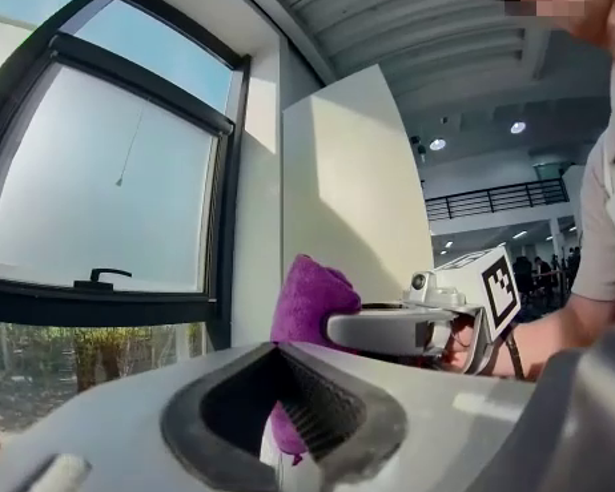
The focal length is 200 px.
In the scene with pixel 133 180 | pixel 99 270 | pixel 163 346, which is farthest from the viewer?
pixel 163 346

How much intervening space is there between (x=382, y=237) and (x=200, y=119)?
91.8 centimetres

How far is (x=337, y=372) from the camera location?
0.241 feet

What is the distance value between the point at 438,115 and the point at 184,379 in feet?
8.22

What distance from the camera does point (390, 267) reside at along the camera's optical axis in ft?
1.62

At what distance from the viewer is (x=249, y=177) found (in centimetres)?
78.2

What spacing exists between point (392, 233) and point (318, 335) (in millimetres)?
424

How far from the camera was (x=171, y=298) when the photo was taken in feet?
1.87

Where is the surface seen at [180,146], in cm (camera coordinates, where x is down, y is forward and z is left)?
(-44.3, 71.0, 54.7)

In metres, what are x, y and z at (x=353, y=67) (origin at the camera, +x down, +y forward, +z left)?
(-1.595, 1.438, -0.472)

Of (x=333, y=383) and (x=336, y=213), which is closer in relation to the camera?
(x=333, y=383)

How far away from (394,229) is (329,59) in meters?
1.77

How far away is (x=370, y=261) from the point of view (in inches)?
20.57

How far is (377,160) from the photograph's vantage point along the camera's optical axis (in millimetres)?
544

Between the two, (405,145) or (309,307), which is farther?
(405,145)

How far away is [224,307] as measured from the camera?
2.350 feet

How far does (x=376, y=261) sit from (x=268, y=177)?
1.589 feet

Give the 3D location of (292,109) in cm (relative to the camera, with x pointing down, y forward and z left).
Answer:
(-56.5, 72.8, 4.8)

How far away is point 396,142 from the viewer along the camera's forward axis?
1.707 ft

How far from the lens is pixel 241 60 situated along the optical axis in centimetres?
101.9

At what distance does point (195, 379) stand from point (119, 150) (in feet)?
2.81

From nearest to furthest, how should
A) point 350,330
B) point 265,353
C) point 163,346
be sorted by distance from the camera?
point 265,353
point 350,330
point 163,346

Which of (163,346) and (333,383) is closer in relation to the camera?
(333,383)
